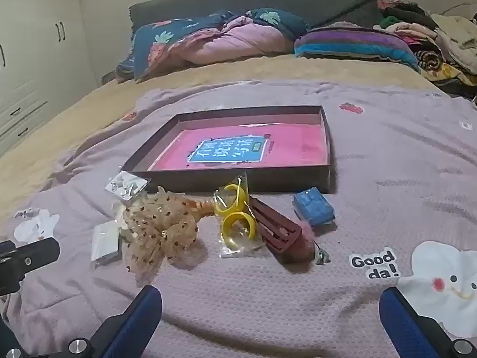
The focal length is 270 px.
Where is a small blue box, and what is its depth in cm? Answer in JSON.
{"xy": [310, 205], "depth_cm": 28.5}
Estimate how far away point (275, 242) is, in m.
0.256
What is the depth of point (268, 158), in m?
0.406
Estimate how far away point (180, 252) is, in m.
0.268
